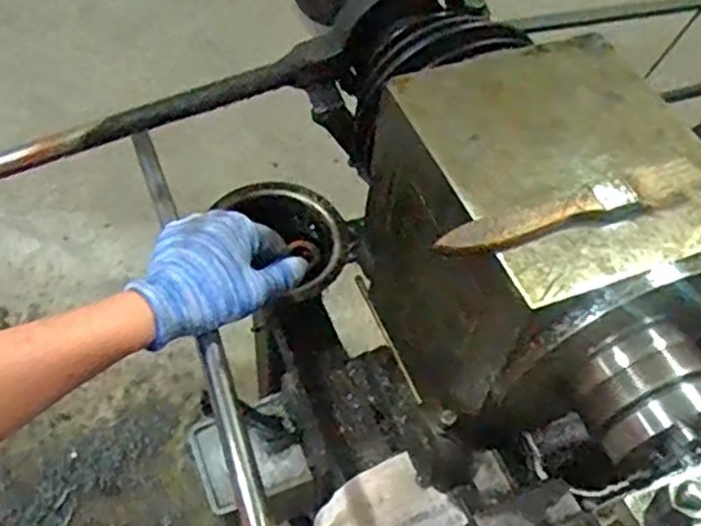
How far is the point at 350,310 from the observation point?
163.0 cm

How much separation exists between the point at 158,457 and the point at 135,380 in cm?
17.4

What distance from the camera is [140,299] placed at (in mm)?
457

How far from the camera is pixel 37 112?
44.8 centimetres

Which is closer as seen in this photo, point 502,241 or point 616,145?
point 502,241

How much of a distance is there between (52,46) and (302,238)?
0.335m

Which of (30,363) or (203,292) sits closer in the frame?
(30,363)

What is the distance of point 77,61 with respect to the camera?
447 millimetres

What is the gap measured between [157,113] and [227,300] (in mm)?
159

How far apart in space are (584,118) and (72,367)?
33.6cm

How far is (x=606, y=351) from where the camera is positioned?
0.391m

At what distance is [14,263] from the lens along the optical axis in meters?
1.503

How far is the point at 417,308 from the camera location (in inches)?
19.78

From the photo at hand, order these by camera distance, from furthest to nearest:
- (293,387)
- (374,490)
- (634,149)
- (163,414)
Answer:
1. (163,414)
2. (293,387)
3. (374,490)
4. (634,149)

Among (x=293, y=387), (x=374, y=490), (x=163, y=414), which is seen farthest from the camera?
(x=163, y=414)

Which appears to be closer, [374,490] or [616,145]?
[616,145]

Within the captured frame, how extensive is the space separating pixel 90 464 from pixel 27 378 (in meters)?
1.016

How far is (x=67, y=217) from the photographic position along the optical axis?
1560 mm

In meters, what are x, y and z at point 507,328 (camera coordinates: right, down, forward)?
(0.082, 0.034, 0.376)

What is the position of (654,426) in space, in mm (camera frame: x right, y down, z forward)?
(155, 84, 371)

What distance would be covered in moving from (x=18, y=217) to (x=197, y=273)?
1.162 meters

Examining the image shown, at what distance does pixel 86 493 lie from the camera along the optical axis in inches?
50.47

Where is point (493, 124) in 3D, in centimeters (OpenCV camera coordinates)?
(8.4, -8.2, 42.5)
